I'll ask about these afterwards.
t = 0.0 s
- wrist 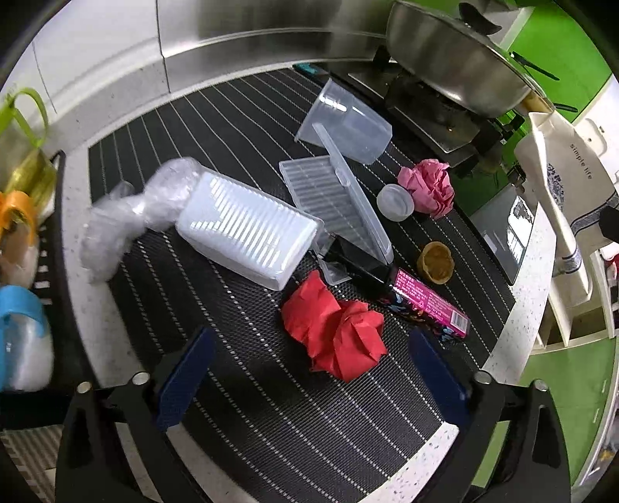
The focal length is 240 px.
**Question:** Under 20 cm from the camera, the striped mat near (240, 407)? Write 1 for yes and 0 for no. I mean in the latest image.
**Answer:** 1

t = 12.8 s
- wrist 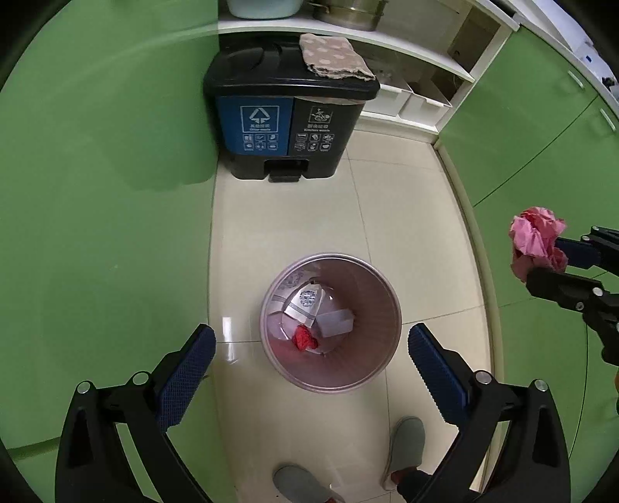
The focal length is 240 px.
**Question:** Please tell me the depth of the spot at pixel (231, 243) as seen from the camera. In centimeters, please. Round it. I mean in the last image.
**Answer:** 65 cm

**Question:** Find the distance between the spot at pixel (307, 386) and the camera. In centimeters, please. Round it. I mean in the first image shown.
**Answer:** 13 cm

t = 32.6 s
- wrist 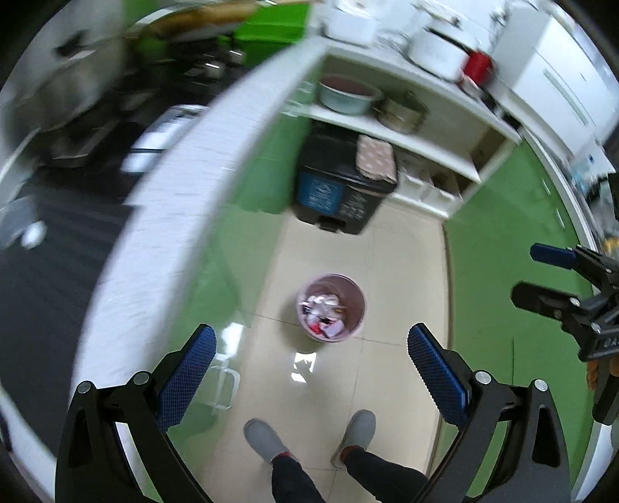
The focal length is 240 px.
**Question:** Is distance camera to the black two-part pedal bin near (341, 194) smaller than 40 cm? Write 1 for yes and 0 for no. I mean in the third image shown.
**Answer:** 0

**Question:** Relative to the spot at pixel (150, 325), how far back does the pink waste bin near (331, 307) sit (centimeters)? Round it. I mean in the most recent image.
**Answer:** 73 cm

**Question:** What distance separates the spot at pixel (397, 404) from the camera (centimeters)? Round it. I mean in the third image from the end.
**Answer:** 14 cm

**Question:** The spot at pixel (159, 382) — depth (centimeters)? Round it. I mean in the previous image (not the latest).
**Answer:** 6 cm

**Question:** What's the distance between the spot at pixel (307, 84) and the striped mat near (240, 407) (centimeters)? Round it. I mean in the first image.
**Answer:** 36 cm

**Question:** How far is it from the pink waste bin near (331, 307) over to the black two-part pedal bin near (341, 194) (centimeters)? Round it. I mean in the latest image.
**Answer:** 44 cm

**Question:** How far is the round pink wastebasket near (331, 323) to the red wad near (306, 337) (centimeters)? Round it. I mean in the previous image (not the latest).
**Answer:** 6 cm

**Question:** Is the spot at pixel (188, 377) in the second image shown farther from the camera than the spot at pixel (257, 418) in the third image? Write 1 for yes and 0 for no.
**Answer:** 0

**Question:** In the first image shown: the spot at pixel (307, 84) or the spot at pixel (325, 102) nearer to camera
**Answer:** the spot at pixel (325, 102)

